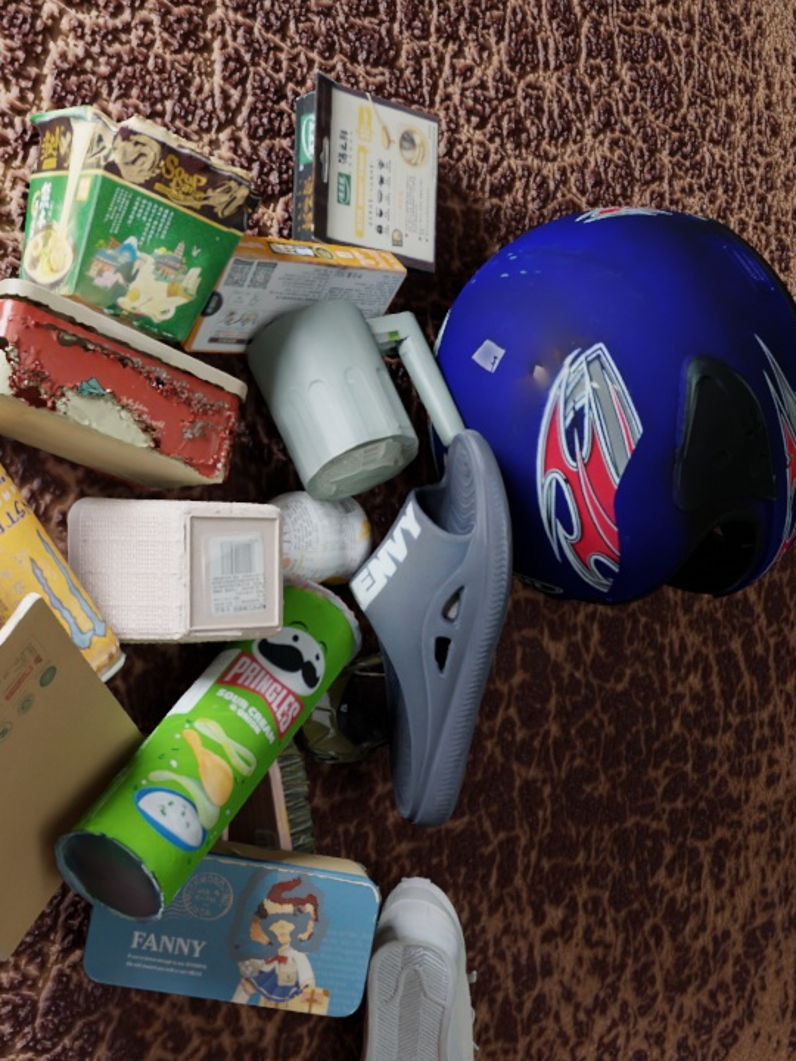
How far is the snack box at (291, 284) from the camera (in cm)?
88.7
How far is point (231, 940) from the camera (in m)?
0.783
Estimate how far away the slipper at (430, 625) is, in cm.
86.8
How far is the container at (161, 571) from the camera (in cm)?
80.4
